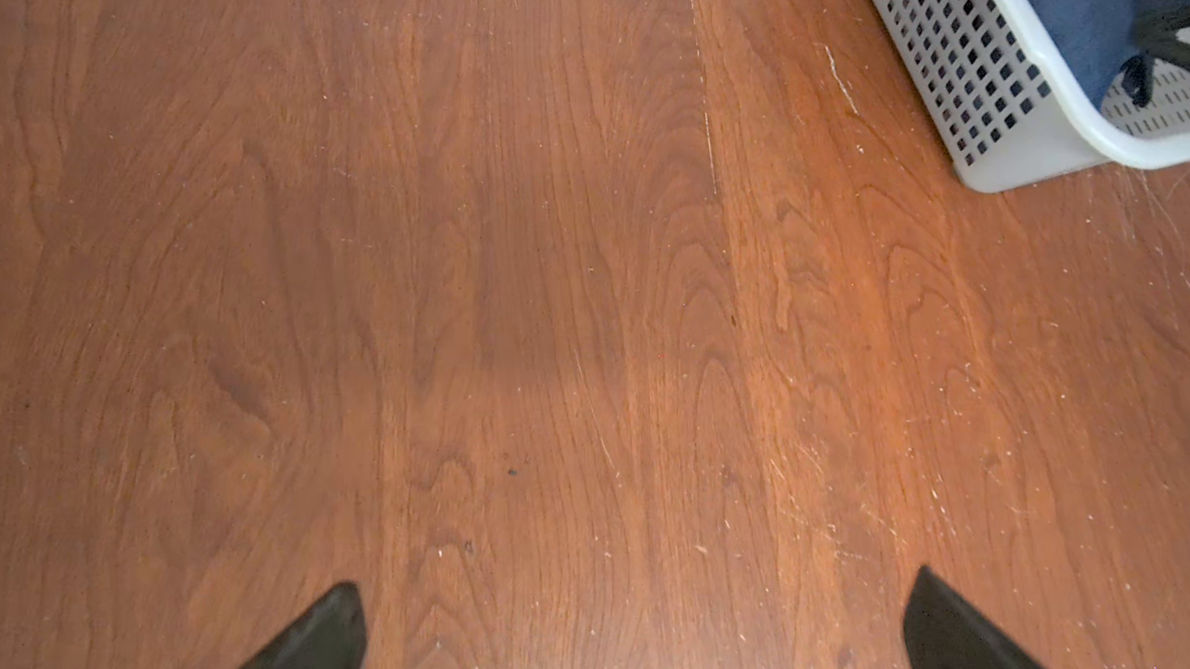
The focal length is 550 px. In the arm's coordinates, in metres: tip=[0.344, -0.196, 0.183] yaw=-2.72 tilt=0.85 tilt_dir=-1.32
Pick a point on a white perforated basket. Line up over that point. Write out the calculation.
White perforated basket: at (1022, 128)
Going straight down, the gripper lands at: (562, 547)
Offset right in the image: about 0.234 m
Offset up in the image: about 0.195 m
Image right, in the arm's axes = (cos(yaw), sin(yaw)) = (cos(-2.72), sin(-2.72)) = (-0.912, -0.409)
Image up, in the arm's axes = (-sin(yaw), cos(yaw)) = (0.409, -0.912)
Move = offset right * image right + offset up * image up = 0.234 * (-0.912, -0.409) + 0.195 * (0.409, -0.912) = (-0.134, -0.274) m
Goal = tip + move = (0.344, -0.196) + (-0.134, -0.274) = (0.210, -0.470) m
Length of the move = sqrt((-0.134)^2 + (-0.274)^2) = 0.305 m
Lined up before moving (within 0.02 m)? 0.305 >= 0.02, so no
